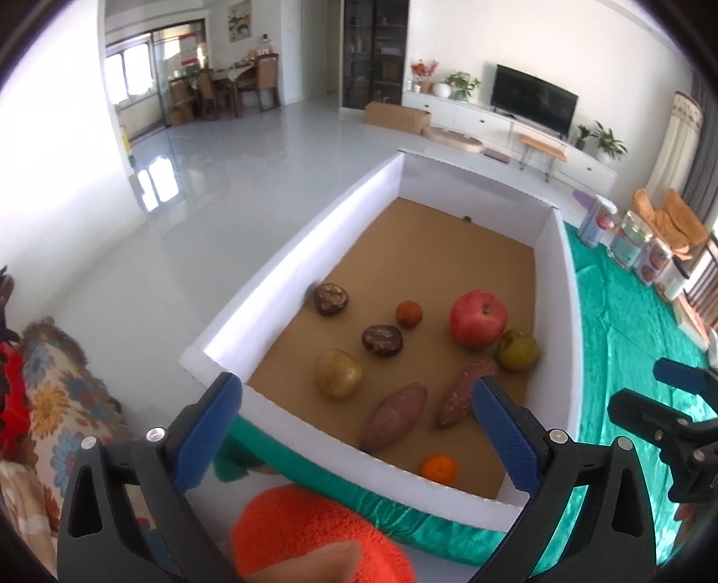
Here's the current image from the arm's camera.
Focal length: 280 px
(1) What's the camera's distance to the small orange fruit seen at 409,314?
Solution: Approximately 31.5 centimeters
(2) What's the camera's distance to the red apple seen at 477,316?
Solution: Approximately 27.9 centimeters
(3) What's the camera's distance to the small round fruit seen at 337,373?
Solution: Approximately 24.9 centimeters
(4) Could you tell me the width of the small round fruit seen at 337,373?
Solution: Approximately 4.7 centimeters
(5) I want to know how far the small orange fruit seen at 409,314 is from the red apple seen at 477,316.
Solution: Approximately 7.8 centimeters
